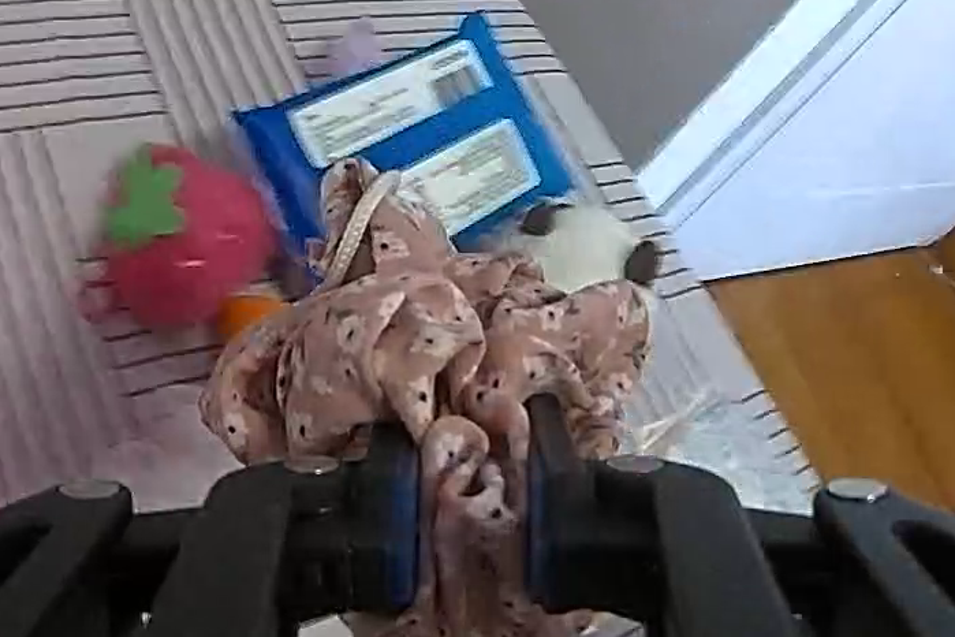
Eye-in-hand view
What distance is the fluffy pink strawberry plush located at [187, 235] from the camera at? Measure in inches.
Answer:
13.0
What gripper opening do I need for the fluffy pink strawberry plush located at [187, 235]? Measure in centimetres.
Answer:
5.7
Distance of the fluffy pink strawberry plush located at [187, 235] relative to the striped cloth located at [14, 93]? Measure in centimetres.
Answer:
10.7
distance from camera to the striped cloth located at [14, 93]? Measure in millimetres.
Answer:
371
